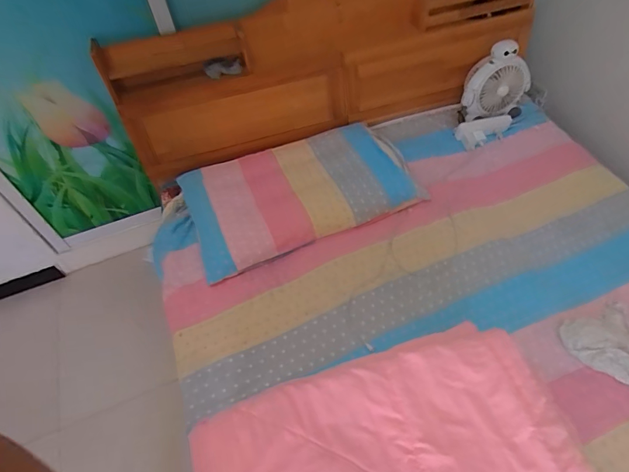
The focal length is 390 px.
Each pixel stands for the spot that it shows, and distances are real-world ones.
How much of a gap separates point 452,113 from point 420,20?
35.1cm

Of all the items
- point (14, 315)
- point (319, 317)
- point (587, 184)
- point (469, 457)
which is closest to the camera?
point (469, 457)

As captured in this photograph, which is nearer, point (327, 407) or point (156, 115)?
point (327, 407)

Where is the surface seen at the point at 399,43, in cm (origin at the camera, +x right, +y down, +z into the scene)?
(28.2, -63.6, 130.3)

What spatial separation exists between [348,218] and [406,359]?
2.049 ft

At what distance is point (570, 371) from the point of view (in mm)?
909

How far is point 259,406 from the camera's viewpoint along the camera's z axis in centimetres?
56.3

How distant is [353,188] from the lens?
1227mm

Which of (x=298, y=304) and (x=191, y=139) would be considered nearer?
(x=298, y=304)

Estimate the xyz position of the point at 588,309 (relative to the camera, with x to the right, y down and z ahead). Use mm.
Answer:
(728, 196, 1047)

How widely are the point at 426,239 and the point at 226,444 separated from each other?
32.39 inches

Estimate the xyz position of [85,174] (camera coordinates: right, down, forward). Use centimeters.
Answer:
(-94.0, -25.3, 162.0)

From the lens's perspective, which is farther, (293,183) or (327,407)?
(293,183)

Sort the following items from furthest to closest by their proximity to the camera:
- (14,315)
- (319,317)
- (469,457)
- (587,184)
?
1. (14,315)
2. (587,184)
3. (319,317)
4. (469,457)

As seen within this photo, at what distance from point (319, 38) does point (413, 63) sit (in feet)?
1.189

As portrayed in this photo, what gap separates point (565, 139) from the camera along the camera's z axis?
1376 mm

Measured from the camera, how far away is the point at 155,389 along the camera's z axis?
149.6 centimetres

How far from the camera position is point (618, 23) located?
1411mm

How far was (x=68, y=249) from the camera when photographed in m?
1.784

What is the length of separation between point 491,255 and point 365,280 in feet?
1.186

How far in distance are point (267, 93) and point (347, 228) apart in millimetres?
536

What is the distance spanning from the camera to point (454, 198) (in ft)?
4.244

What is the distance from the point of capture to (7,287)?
68.80 inches
